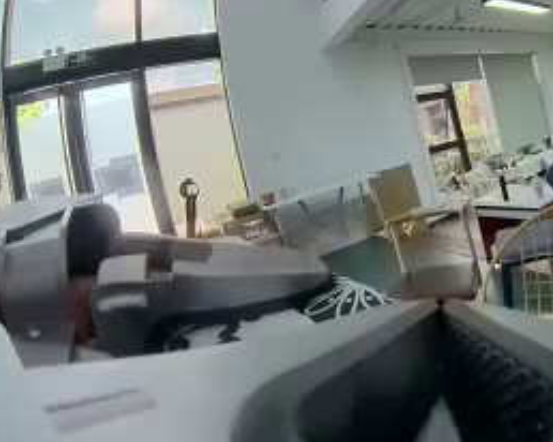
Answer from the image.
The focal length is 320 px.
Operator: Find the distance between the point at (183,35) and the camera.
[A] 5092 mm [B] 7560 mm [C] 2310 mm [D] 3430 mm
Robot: [D]
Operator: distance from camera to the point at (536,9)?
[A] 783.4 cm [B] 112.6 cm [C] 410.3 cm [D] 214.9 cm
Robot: [D]
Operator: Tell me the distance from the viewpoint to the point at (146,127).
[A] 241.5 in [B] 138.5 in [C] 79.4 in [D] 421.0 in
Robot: [B]
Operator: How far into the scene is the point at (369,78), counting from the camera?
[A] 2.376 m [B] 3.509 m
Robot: [B]
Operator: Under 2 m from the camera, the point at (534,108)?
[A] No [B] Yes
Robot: [A]
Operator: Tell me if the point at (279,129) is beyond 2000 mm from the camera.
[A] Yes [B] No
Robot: [A]
